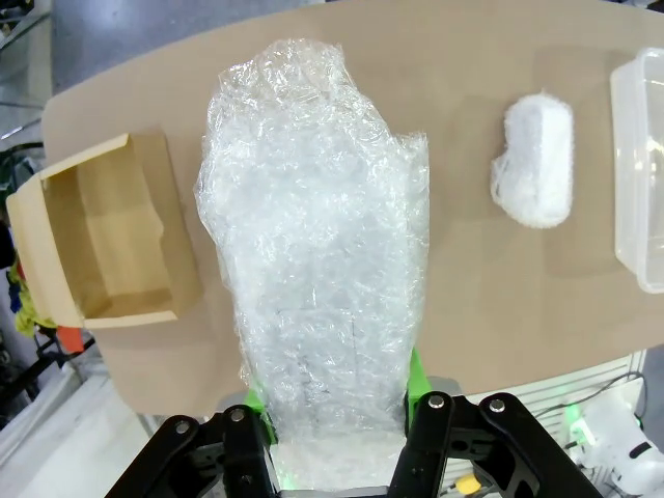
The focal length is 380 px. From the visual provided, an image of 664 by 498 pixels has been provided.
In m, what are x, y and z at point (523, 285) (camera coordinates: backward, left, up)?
(-0.498, -0.273, -0.045)

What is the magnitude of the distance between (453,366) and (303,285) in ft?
1.675

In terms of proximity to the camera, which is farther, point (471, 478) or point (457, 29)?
point (471, 478)

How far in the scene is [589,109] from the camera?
0.416 meters

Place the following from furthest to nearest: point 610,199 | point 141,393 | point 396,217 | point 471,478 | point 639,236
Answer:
point 471,478 > point 141,393 > point 610,199 > point 639,236 > point 396,217

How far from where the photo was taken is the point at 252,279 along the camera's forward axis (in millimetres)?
98

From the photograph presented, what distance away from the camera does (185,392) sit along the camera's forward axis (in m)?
0.596

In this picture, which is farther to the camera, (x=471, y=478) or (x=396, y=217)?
(x=471, y=478)

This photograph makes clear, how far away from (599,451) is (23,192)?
48.71 inches

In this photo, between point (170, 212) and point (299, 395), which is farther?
point (170, 212)

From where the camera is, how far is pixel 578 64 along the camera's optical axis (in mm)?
400

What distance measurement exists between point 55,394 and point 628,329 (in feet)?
7.416

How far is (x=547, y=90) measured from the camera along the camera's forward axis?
0.417m

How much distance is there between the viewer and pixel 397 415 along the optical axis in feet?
0.377

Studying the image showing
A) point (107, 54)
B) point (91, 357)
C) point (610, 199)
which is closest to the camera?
point (610, 199)

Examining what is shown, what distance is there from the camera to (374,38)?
420 mm

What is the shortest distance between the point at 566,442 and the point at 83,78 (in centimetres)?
218.3

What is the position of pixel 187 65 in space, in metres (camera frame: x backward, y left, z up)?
(-0.443, 0.201, 0.258)

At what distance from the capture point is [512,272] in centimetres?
49.3

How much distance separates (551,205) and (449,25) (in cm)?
26.0

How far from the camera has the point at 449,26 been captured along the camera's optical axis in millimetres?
407

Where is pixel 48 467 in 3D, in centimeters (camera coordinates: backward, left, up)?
(-100.1, 113.7, -84.3)
